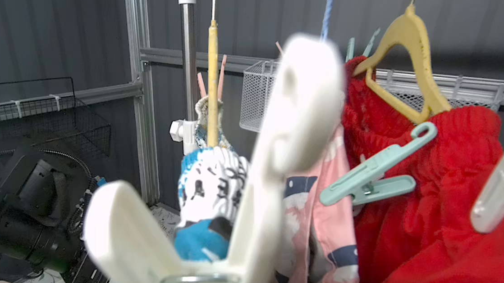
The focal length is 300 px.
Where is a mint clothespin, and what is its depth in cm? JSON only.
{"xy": [364, 182], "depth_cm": 20.5}
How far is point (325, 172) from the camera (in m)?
0.229
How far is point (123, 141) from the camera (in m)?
0.947
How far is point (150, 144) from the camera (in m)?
1.006
